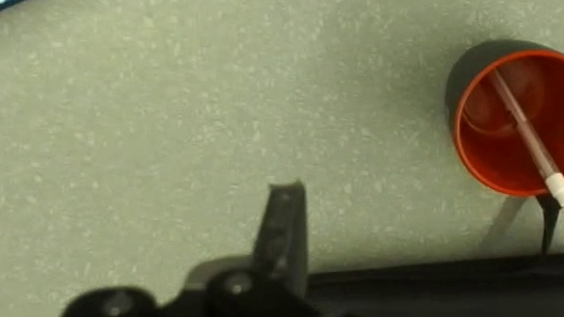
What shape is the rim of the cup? The rim is round, appearing as a slightly tilted circle.
Now find how far the surface at (378, 238) is from the grey speckled tabletop seen at (283, 68). No need to be exact. Use a full sentence. The distance of the grey speckled tabletop seen at (283, 68) from the surface at (378, 238) is about 14 cm.
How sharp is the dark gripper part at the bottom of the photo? It looks blurry and out of focus.
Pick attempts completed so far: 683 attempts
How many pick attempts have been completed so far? 683 pick attempts have been completed so far.
Between the surface at (21, 37) and the surface at (148, 252), how far is it? No need to be exact. Use a full sentence. The distance from the surface at (148, 252) to the surface at (21, 37) is 17 cm.
Please tell me the depth of the grey speckled tabletop seen at (283, 68) as seen from the camera. No need to be exact. Use a full sentence. The depth of the grey speckled tabletop seen at (283, 68) is 47 cm.
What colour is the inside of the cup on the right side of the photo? Red-orange
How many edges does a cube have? Twelve edges
